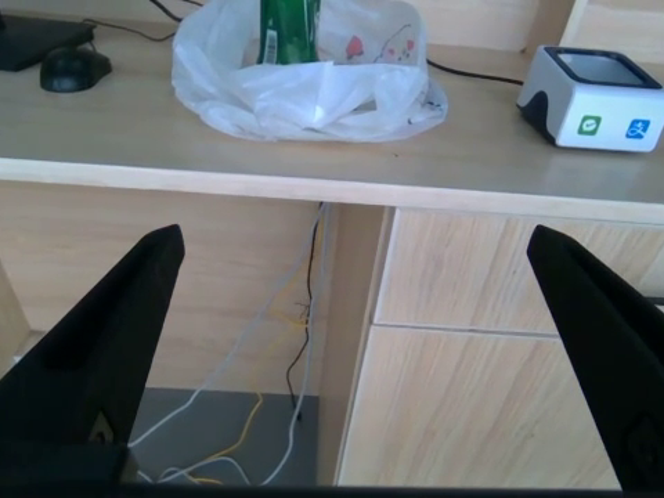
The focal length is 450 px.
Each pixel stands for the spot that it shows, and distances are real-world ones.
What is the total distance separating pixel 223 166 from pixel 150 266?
23.6 centimetres

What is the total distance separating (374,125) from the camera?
0.344m

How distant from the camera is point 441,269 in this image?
0.370 meters

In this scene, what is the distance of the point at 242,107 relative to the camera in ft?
1.185

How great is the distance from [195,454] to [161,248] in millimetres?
1101

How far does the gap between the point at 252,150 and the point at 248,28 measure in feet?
0.542

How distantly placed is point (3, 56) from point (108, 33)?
0.510 ft

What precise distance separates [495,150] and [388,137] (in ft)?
0.316

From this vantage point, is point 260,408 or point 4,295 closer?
point 4,295

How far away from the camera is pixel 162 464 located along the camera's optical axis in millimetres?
1042

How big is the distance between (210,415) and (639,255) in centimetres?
102.5

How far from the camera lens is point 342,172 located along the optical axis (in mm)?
335

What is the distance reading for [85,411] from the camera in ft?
0.234

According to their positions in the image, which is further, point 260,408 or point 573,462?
point 260,408

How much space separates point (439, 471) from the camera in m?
0.563

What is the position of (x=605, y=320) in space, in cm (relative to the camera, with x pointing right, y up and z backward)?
(5.8, -1.5, -9.6)

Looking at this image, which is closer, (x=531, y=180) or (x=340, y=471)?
(x=531, y=180)

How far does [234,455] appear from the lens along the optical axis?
1058 mm

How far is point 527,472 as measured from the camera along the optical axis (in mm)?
568

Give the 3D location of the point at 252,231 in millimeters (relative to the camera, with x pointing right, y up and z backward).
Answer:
(-154, 32, -875)

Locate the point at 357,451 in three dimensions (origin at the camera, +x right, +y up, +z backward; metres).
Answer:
(0.031, -0.247, -0.541)

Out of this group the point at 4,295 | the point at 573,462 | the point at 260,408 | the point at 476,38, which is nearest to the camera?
the point at 573,462

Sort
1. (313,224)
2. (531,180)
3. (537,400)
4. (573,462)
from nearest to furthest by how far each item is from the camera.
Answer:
(531,180) → (537,400) → (573,462) → (313,224)
